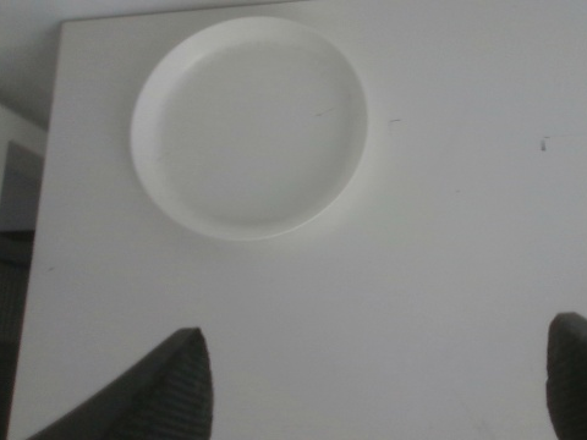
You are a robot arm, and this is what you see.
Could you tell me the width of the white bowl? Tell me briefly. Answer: Somewhere near 18.6 centimeters.
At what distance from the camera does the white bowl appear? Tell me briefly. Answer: Approximately 44.5 centimeters.
